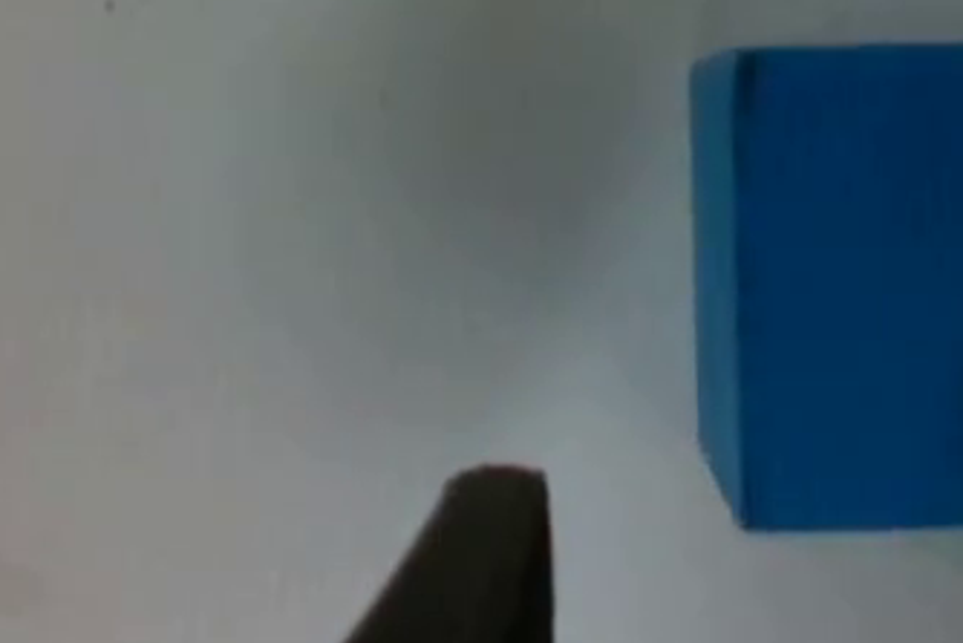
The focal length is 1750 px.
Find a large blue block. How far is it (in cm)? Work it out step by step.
Pixel: (950, 284)
Edge pixels: (939, 44), (955, 526)
Size in pixels = sqrt((955 - 939)^2 + (526 - 44)^2) = 482 px
Actual size: about 4.8 cm
Distance from the camera = focal length * actual size / size in pixels = 1750 * 4.8 / 482 = 17.4 cm
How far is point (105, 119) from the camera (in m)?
0.223
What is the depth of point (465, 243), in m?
0.225
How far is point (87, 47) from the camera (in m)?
0.224
